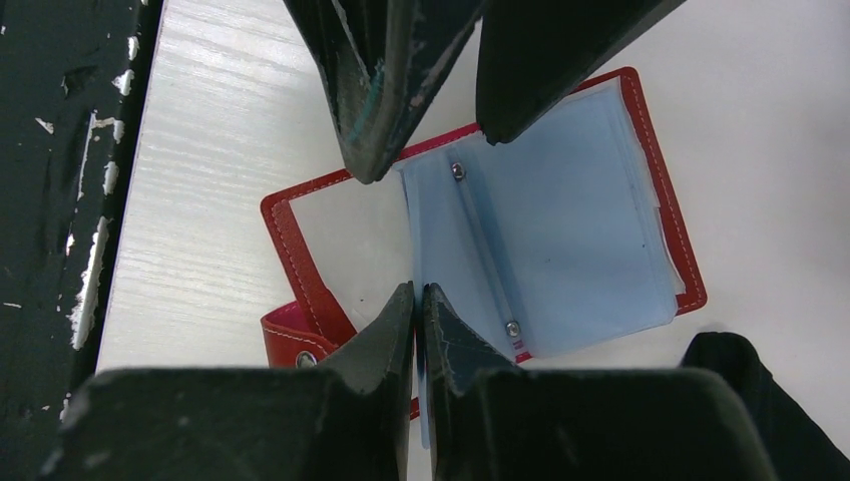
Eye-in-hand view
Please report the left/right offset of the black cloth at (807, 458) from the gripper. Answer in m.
0.193m right
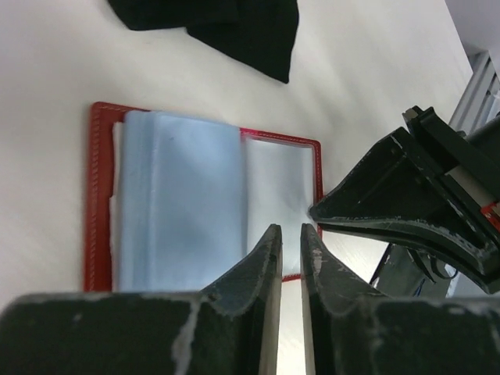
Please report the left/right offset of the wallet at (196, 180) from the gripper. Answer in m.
0.053m left
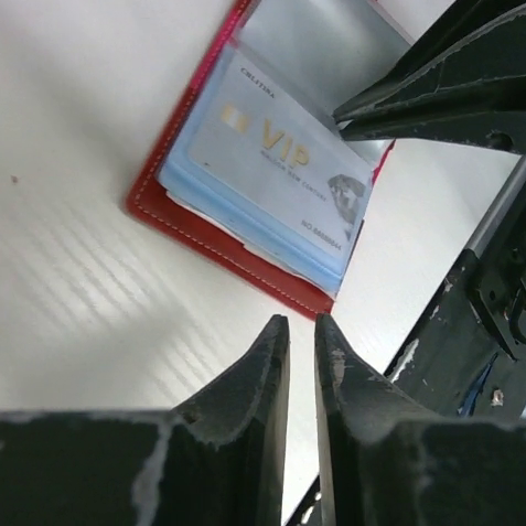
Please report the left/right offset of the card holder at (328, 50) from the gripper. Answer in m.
0.013m right
